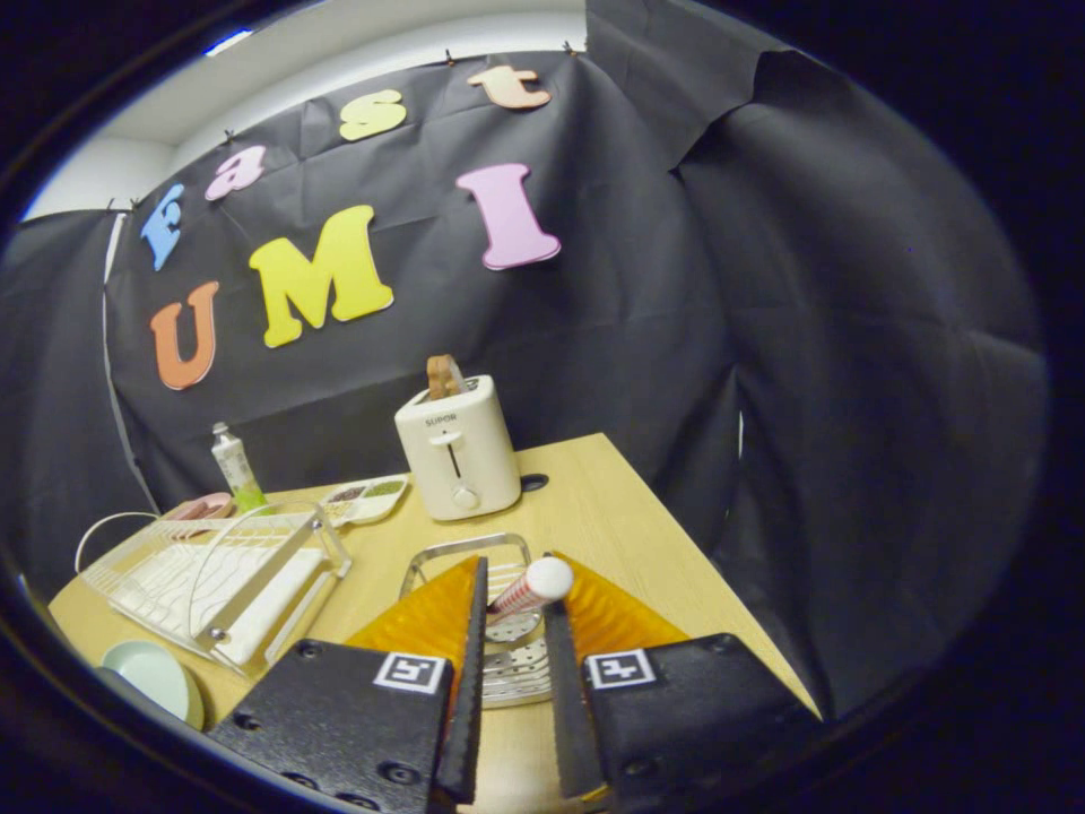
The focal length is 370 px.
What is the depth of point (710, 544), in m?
0.819
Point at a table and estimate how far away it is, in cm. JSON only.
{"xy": [617, 509], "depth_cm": 37.3}
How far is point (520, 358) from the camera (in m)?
0.712
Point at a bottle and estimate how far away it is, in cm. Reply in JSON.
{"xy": [237, 467], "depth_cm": 48.2}
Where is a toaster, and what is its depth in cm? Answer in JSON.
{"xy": [459, 450], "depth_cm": 39.9}
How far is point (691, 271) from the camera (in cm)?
66.1
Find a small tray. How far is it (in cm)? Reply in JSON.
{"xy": [363, 496], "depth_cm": 54.5}
